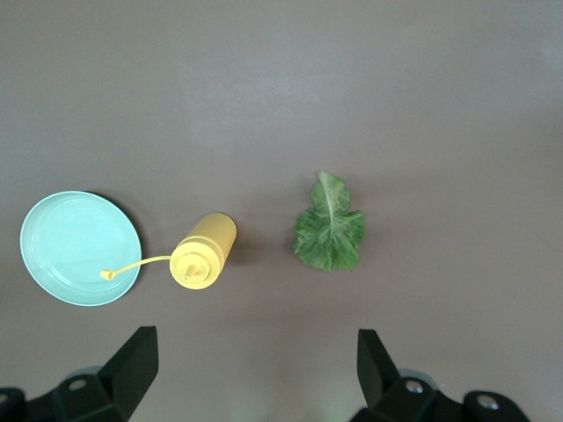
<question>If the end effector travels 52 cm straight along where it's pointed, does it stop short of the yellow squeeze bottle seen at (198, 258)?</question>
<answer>no</answer>
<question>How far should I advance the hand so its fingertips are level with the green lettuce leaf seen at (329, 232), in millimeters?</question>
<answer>approximately 386 mm</answer>
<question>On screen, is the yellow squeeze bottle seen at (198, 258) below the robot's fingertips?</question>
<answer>no</answer>
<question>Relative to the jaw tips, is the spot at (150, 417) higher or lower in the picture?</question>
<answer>lower</answer>
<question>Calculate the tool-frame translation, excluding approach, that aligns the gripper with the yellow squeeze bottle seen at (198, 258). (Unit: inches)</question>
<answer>3.4 in left, 0.9 in down</answer>
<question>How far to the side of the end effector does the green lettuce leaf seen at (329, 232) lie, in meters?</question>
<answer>0.088 m right</answer>
